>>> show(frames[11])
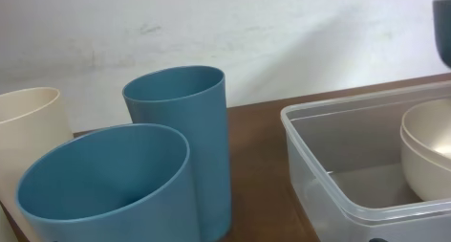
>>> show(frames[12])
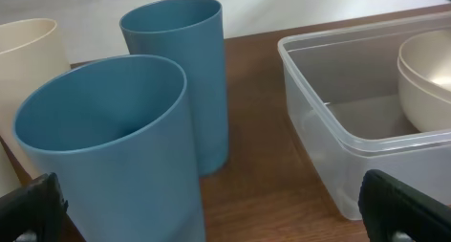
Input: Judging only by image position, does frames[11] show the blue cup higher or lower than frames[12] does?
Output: lower
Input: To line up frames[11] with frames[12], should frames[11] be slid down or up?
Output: up
